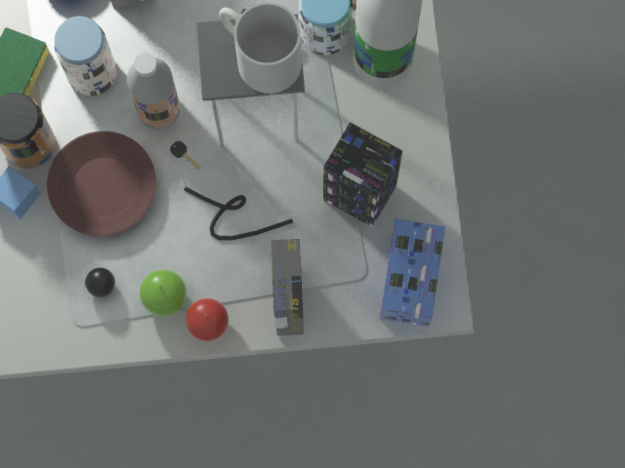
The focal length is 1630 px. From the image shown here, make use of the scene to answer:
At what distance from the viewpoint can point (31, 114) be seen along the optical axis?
88.72 inches

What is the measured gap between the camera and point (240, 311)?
7.616 feet

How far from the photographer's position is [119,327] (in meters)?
2.32

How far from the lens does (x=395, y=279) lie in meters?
2.26

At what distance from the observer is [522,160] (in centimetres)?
333.8

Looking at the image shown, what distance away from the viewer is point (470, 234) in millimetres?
3300

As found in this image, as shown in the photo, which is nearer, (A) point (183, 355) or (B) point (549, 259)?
(A) point (183, 355)

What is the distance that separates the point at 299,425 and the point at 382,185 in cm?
112.6

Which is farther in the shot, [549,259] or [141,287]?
[549,259]

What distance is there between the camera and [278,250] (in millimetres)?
2155

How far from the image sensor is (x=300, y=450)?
125.84 inches

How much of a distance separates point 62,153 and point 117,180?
0.09m

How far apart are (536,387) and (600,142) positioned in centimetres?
52.8

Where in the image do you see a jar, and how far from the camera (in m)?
(85, 56), 2.262 m

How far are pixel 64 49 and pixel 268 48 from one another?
1.014 feet

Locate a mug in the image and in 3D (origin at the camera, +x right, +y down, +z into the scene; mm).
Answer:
(266, 43), at (-61, -252, 2148)

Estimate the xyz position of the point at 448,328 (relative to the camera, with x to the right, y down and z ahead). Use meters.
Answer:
(0.194, 0.134, 2.315)

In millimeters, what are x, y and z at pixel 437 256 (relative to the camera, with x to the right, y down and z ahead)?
(175, 32, 2264)

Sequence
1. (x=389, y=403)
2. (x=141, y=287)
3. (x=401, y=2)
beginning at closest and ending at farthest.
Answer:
(x=401, y=2)
(x=141, y=287)
(x=389, y=403)
